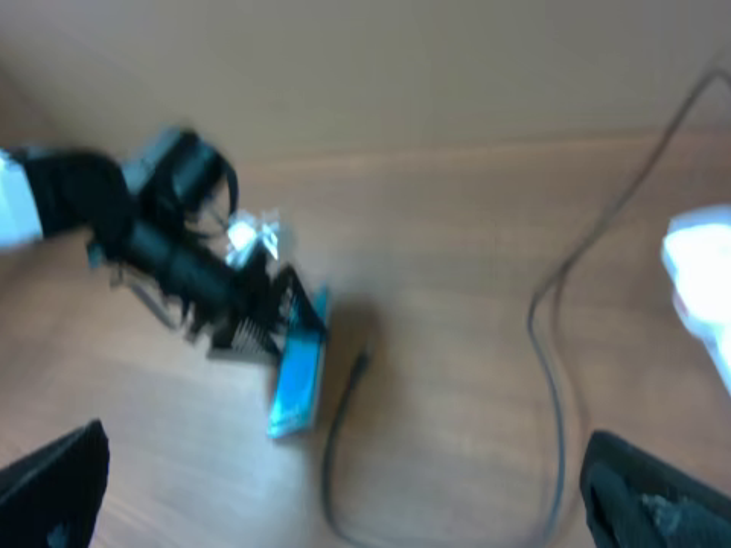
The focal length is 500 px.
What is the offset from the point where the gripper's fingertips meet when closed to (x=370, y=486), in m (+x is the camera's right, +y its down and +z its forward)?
(0.008, 0.136, 0.302)

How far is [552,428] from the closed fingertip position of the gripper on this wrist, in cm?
32.7

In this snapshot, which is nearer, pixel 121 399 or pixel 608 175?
pixel 608 175

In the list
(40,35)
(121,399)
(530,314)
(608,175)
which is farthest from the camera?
(40,35)

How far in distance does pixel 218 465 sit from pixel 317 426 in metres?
0.10

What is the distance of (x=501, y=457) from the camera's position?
37.5 cm

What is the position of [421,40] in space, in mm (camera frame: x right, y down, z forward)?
(61, -259, 548)

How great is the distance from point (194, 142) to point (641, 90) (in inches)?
17.53

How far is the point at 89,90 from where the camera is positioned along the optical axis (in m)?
0.81

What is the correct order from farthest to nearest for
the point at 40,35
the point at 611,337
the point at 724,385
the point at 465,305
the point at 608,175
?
the point at 40,35, the point at 608,175, the point at 465,305, the point at 611,337, the point at 724,385

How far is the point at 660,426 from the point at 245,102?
0.64 m

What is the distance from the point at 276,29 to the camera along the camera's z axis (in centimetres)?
59.8

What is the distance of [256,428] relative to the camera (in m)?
0.47

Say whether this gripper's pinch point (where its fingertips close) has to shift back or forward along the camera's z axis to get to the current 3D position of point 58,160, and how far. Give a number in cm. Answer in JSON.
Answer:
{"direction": "forward", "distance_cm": 22.2}

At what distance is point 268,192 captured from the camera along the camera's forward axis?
72.9 centimetres

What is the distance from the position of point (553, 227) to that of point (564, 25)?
0.20 meters

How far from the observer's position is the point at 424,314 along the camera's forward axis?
0.49m

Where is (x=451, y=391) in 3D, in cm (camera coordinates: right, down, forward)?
(7.3, 10.1, 42.4)

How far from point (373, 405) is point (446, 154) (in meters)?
0.34

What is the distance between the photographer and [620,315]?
414mm

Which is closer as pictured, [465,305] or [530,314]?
[530,314]

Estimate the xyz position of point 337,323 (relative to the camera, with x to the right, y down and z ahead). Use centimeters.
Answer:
(-3.0, 5.2, 51.8)

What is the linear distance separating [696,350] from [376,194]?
15.02 inches

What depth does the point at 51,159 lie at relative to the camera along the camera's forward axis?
31.4 centimetres

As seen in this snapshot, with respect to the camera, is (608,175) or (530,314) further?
(608,175)

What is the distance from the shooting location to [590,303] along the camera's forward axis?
0.43 metres

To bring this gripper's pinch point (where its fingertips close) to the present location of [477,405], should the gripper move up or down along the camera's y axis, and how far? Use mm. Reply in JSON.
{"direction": "down", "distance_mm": 73}
